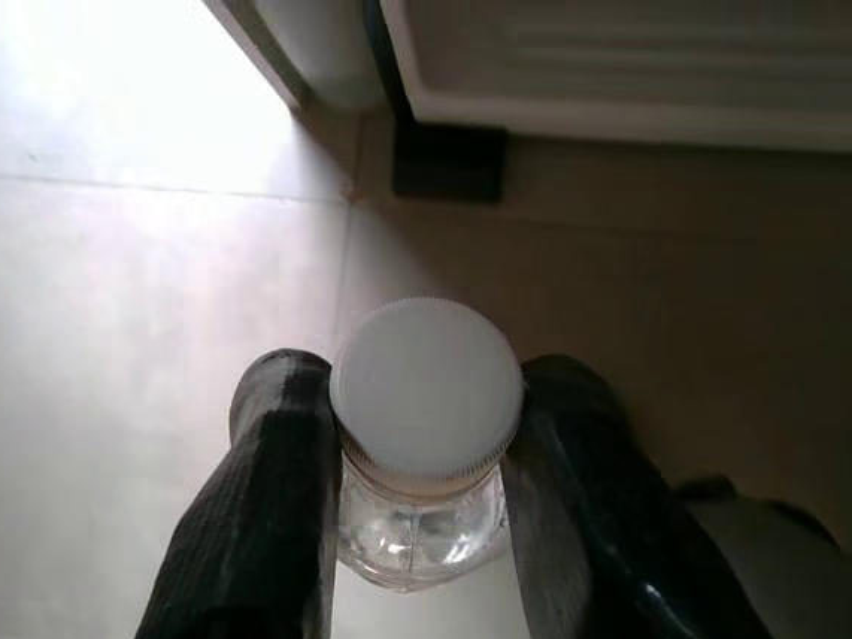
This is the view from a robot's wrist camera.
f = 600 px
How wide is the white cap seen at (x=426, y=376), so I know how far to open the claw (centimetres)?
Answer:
2.6 centimetres
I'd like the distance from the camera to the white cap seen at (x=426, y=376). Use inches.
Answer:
3.4 inches
